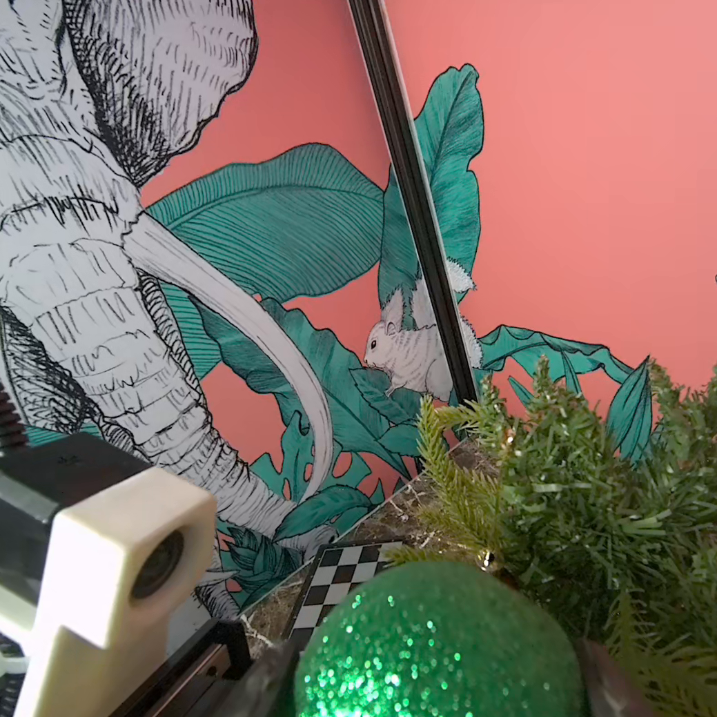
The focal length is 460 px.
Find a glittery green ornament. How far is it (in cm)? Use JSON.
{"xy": [439, 684], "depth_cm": 6.8}
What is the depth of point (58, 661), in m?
0.10
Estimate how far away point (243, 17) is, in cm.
56.4
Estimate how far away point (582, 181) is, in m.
0.55
